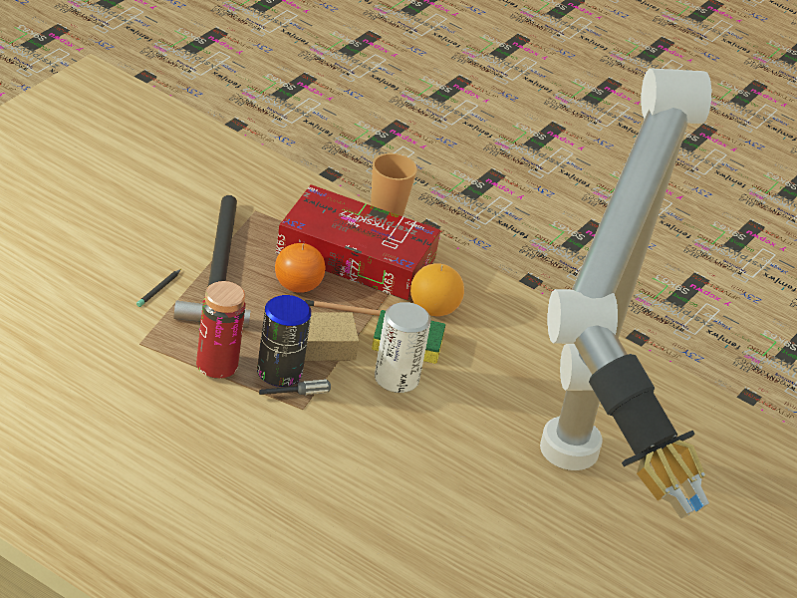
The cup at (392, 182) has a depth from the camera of 342 centimeters.
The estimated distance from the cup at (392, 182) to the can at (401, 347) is 38 centimeters.
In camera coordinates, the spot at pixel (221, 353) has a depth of 313 centimeters.
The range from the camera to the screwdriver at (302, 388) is 315 centimeters.
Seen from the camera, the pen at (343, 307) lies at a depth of 332 centimeters.
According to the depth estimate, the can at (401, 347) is 314 centimeters from the camera.
